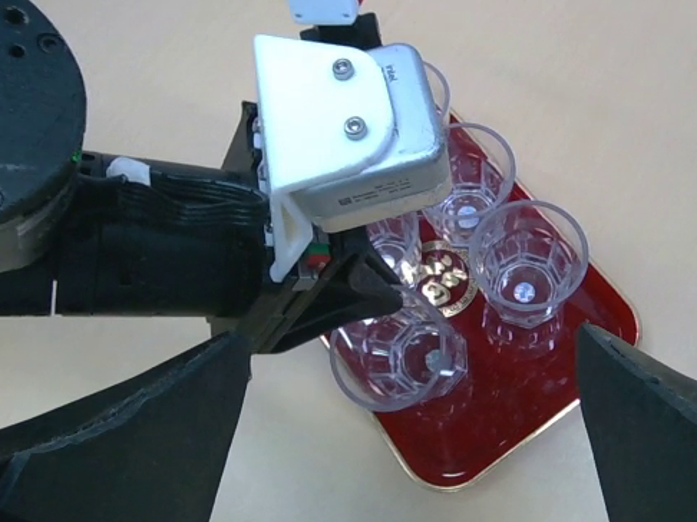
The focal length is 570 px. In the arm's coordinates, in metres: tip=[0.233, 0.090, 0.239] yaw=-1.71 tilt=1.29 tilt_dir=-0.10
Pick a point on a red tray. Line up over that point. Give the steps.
Red tray: pixel (518, 389)
Spot straight below the gripper: (470, 440)
Error right in the image ≈ 0.031 m
Error up in the image ≈ 0.030 m
Image right, in the arm's axes = (cos(yaw), sin(yaw)) = (cos(-1.71), sin(-1.71)) = (-0.139, -0.990)
Image up, in the arm's axes = (-sin(yaw), cos(yaw)) = (0.990, -0.139)
Move = error right * image right + error up * image up = 0.031 * (-0.139, -0.990) + 0.030 * (0.990, -0.139) = (0.025, -0.035) m
Target = tip + move = (0.233, 0.090) + (0.025, -0.035) = (0.258, 0.055) m
Length of the move = sqrt(0.025^2 + (-0.035)^2) = 0.043 m
Lined up before the move (within 0.02 m)? 0.043 >= 0.02, so no
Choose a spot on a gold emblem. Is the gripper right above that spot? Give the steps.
Gold emblem: pixel (448, 286)
Spot straight below the gripper: (470, 440)
Error right in the image ≈ -0.011 m
Error up in the image ≈ 0.099 m
Image right, in the arm's axes = (cos(yaw), sin(yaw)) = (cos(-1.71), sin(-1.71)) = (-0.139, -0.990)
Image up, in the arm's axes = (-sin(yaw), cos(yaw)) = (0.990, -0.139)
Move = error right * image right + error up * image up = -0.011 * (-0.139, -0.990) + 0.099 * (0.990, -0.139) = (0.100, -0.003) m
Target = tip + move = (0.233, 0.090) + (0.100, -0.003) = (0.333, 0.087) m
Length of the move = sqrt(0.100^2 + (-0.003)^2) = 0.100 m
Lined up (within 0.02 m)? 0.100 >= 0.02, so no
